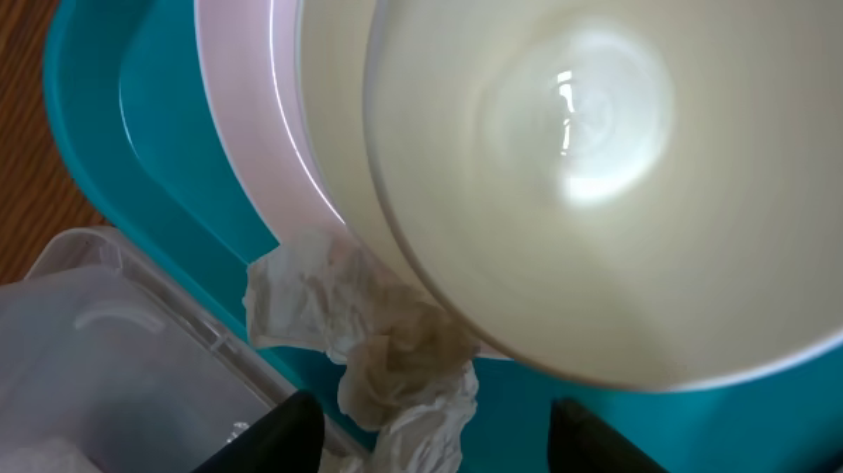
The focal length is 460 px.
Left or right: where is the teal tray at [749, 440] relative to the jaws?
right
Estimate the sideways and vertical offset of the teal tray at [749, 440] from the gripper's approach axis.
right by 11.2cm, then down by 5.9cm
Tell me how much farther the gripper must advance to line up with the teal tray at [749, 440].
4.5cm
